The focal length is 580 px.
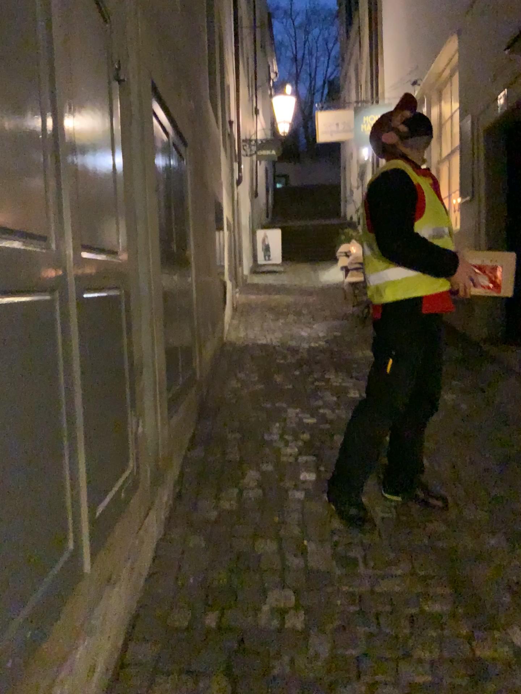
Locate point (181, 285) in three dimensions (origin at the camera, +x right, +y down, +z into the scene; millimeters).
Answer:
(-505, -357, 3773)

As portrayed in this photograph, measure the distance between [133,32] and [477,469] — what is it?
2.54 m

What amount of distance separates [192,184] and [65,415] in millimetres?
2847

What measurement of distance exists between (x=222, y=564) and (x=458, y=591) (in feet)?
2.72

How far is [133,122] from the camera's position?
221 cm

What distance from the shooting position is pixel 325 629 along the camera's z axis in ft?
5.86

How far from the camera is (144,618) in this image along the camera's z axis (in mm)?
1830

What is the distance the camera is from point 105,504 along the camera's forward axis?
63.3 inches

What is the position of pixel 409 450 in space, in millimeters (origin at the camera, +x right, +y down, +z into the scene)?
(697, 514, 2686)

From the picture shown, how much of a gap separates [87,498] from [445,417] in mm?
2738

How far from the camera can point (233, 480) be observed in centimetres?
284

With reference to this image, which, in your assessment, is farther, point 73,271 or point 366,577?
point 366,577

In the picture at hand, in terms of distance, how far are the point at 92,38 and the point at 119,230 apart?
542mm

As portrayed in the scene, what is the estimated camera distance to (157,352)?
2.39 meters

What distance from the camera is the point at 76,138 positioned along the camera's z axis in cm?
147

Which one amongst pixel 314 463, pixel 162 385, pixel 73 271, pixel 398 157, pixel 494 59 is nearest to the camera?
pixel 73 271

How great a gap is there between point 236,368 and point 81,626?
3.40m

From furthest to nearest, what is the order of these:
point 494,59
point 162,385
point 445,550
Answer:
point 494,59, point 162,385, point 445,550

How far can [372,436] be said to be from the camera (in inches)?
97.7

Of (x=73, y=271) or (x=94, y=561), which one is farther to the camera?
(x=94, y=561)

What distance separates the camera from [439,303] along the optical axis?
238cm

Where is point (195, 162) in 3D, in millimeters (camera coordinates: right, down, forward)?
(-444, -1227, 4016)

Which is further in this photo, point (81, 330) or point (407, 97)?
point (407, 97)
